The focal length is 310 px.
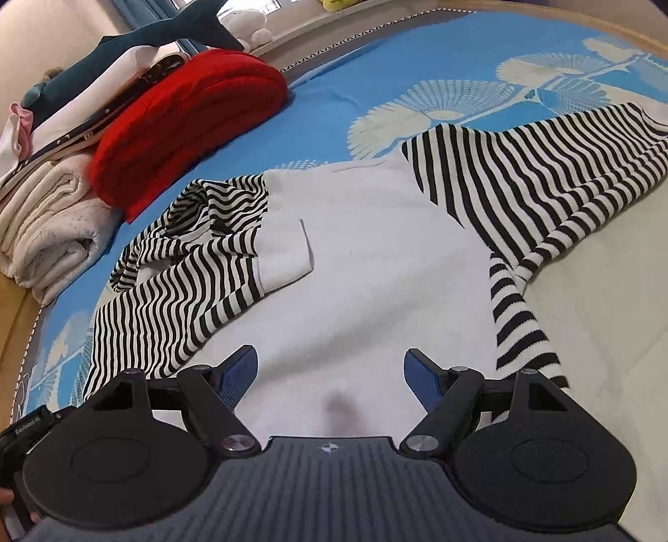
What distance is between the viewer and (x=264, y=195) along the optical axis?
0.41 m

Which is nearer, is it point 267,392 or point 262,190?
point 267,392

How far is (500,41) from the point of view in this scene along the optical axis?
0.47 metres

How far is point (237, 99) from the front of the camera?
62.7 centimetres

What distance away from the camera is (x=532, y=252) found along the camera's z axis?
7.67 inches

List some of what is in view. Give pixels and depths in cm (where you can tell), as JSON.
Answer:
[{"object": "sweater", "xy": [375, 249], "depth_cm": 26.2}, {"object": "bedspread", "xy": [368, 84], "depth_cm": 56.0}, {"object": "red blanket", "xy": [188, 116], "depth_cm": 61.6}, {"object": "plush shark", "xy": [166, 33]}]

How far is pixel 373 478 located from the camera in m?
0.05

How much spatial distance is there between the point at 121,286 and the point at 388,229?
46.6 centimetres

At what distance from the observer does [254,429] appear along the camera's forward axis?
0.22 m

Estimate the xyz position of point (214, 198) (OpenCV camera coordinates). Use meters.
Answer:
(-0.157, -0.111, 0.399)

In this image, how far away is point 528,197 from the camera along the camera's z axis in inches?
8.88

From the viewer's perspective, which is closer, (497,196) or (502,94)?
(497,196)

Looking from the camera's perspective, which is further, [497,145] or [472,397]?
[497,145]

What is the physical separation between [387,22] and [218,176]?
986 mm

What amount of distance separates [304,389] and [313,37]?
122.8cm

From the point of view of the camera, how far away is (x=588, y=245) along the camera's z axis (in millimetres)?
181

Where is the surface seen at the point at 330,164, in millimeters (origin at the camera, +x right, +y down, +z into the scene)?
(3, -161, 414)

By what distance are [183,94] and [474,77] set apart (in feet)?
2.00
